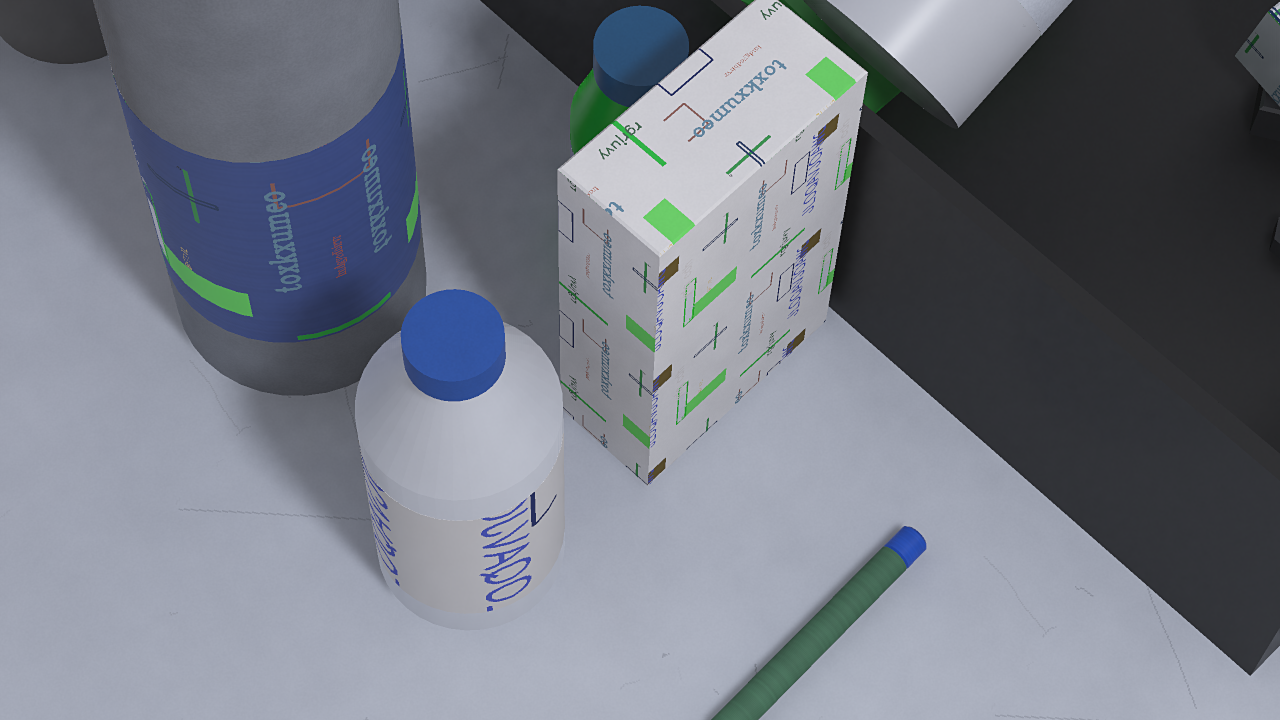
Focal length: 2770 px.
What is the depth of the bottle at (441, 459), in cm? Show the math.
Actual size ≈ 6.1 cm
Edge pixels: (362, 460), (563, 458)
Apparent size = √((563 − 362)² + (460 − 458)²) = 201 px
Distance from the camera = focal length × actual size ÷ apparent size = 2770 × 6.1 ÷ 201 = 84.1 cm
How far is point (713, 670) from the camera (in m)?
0.911
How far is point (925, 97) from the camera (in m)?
0.898
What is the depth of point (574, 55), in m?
0.998
